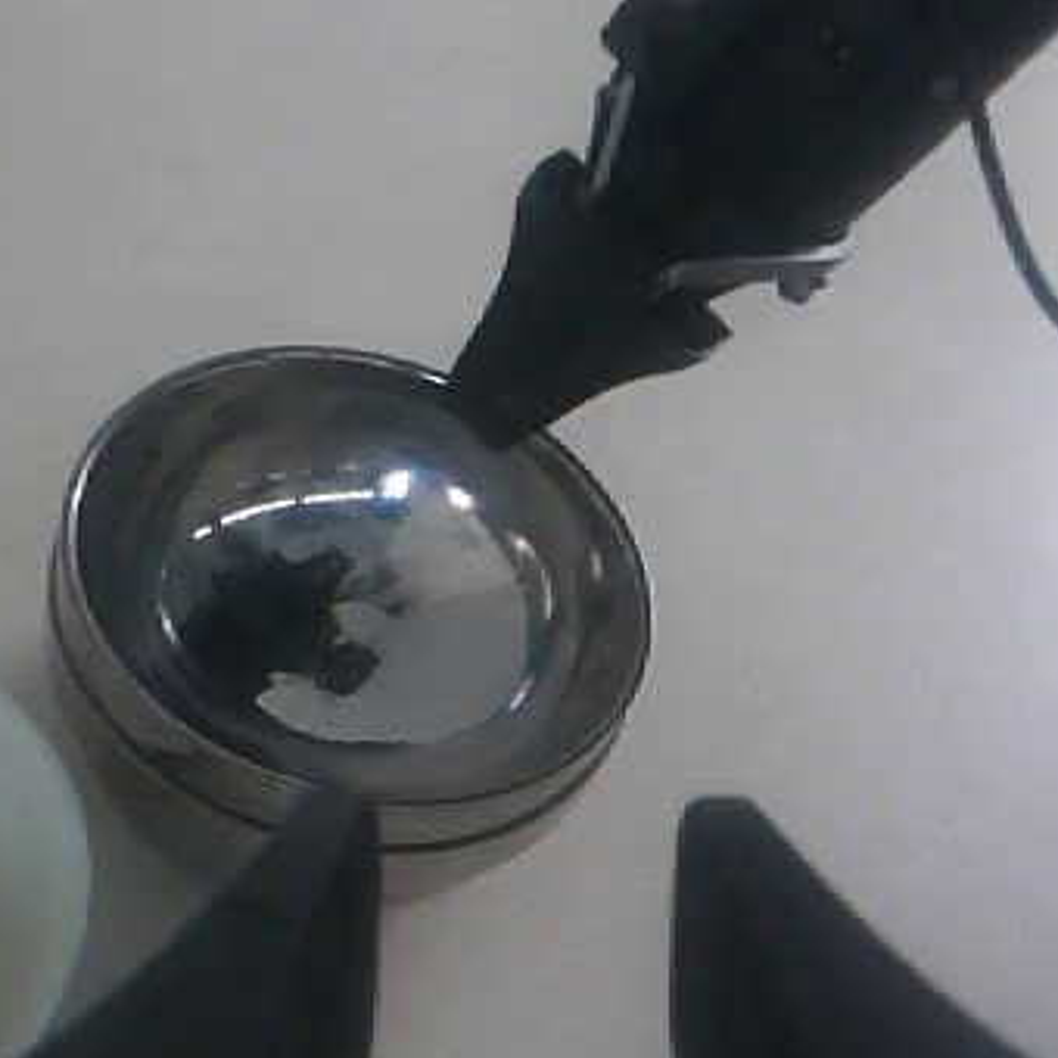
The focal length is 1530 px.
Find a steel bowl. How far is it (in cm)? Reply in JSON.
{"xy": [315, 589], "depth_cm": 38.6}
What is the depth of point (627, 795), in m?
0.432
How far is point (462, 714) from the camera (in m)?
0.379
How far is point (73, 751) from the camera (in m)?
0.387
